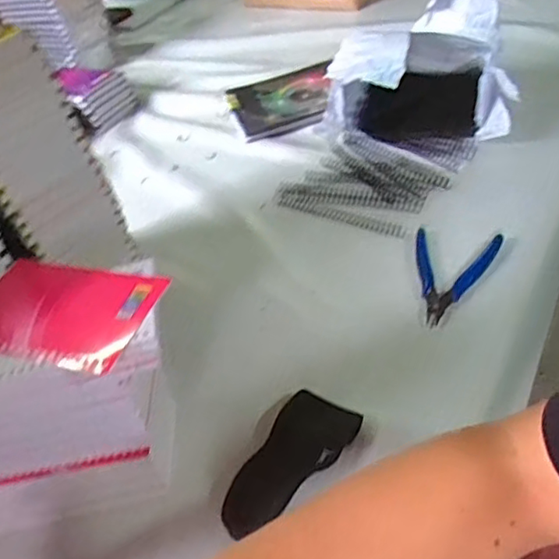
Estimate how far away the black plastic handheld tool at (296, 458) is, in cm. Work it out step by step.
Edge pixels: (343, 407), (229, 535)
True size parallel to the image plane ≈ 12.6 cm
Size in pixels = sqrt((343 - 229)^2 + (535 - 407)^2) = 171 px
Focal length ≈ 600 px
Distance from the camera = focal length * true size / size in pixels = 600 * 12.6 / 171 = 44.2 cm
